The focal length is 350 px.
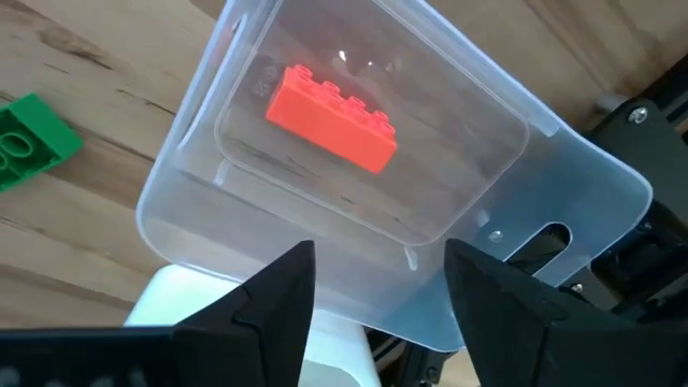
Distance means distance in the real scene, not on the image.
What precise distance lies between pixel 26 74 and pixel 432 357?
0.303m

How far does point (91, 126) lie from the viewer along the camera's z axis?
0.191 metres

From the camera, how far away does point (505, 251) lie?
0.772 ft

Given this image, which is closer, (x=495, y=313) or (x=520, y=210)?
(x=495, y=313)

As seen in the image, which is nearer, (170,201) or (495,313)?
(495,313)

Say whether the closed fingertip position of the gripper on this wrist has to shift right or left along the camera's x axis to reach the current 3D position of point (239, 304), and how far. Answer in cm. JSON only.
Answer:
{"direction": "left", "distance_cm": 3.2}

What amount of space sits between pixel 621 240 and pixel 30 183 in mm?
338

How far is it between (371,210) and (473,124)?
0.089 m

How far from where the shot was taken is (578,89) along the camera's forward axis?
0.213 m

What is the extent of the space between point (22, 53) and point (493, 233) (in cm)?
28.8

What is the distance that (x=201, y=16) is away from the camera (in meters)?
0.169

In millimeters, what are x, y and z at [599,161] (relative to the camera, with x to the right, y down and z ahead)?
(135, -18, 188)

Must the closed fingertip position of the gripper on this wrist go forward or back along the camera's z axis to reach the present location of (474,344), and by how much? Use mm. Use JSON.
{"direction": "back", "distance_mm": 23}

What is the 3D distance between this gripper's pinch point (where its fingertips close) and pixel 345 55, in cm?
12.0

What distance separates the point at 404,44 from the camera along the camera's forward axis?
0.186 meters

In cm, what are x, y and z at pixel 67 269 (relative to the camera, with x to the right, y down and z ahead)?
(-20.0, 5.3, 24.3)

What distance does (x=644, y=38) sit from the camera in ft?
0.653

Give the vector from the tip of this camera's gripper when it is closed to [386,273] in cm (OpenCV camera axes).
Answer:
(1.8, 4.6, 17.3)

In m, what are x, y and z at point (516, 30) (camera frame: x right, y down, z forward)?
(0.090, -0.089, 0.189)

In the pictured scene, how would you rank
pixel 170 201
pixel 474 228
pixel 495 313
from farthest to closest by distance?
pixel 474 228 → pixel 170 201 → pixel 495 313

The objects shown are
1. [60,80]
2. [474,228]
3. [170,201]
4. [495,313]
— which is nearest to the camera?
[495,313]

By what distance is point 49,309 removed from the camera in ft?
0.858

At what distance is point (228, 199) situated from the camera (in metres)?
0.229

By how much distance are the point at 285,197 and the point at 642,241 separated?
0.668 ft

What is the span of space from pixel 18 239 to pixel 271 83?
0.648 ft

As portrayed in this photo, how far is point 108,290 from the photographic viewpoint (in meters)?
0.259

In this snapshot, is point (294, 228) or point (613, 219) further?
point (294, 228)
